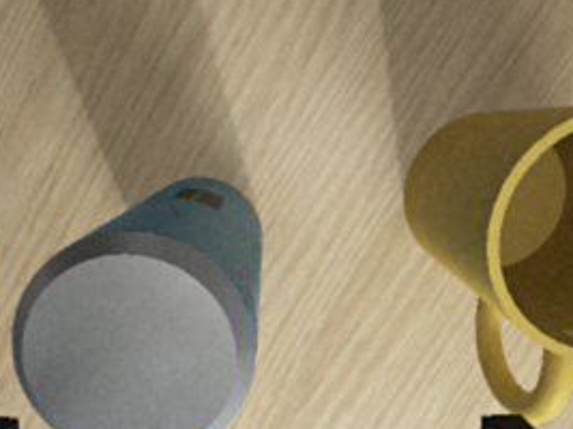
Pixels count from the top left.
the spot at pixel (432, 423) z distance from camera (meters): 0.266
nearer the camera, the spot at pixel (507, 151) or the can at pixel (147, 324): can at pixel (147, 324)
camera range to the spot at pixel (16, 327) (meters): 0.118
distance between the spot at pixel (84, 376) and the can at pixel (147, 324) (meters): 0.018
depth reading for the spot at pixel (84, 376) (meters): 0.117
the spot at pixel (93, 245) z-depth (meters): 0.116
